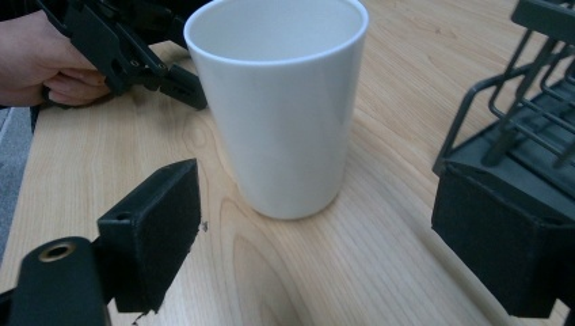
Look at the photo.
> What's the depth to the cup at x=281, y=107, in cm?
Approx. 10.9cm
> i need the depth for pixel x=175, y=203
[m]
Approx. 0.077m
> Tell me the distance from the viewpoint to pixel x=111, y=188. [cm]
Approx. 19.8cm
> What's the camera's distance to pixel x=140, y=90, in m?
Approx. 0.277m
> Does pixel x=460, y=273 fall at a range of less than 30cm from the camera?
Yes
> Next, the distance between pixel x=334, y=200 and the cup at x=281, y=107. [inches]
Approx. 3.5in
